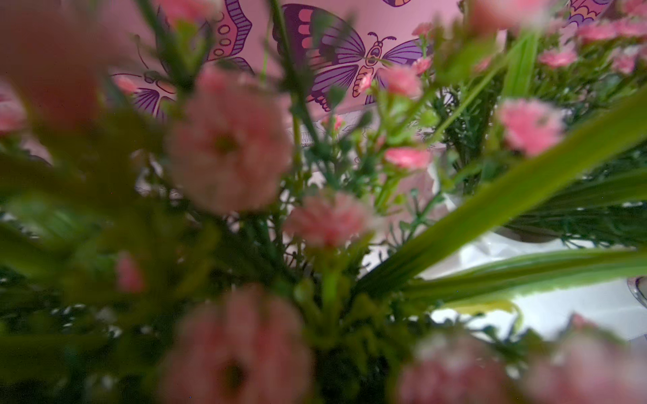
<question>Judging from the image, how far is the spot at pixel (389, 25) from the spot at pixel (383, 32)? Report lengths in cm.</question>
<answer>1.2 cm</answer>
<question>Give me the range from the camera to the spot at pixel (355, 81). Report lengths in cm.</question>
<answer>41.7 cm</answer>
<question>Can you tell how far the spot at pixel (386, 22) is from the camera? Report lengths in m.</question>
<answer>0.362 m</answer>
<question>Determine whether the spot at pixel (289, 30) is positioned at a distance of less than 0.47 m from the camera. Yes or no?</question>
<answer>yes</answer>
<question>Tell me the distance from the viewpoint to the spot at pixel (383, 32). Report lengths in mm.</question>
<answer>373 mm</answer>
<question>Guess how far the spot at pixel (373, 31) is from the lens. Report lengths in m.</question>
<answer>0.367 m</answer>
